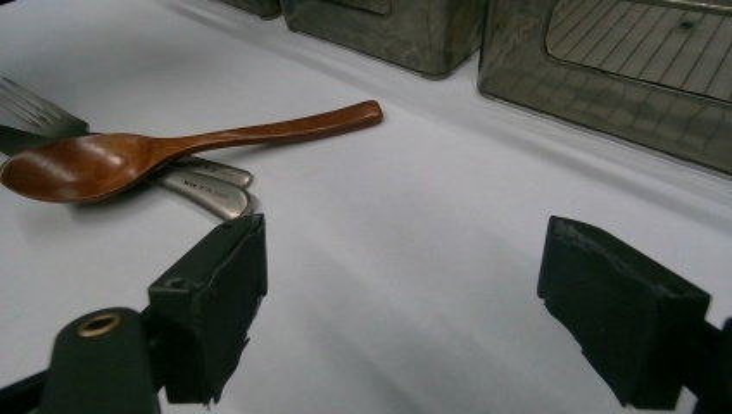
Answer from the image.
* **distance from camera to the point at (560, 130) (inches):** 7.3
* **the brown wooden spoon @ (156, 150) camera distance (inches):** 7.3
* **farther item, the point at (598, 288) vs the point at (513, 106):** point at (513, 106)
* **camera-to-point at (232, 254) distance (inches):** 3.0
* **depth to the point at (346, 35) (inches):** 9.9
* **shallower of the point at (399, 332) and the point at (214, 240):** point at (214, 240)
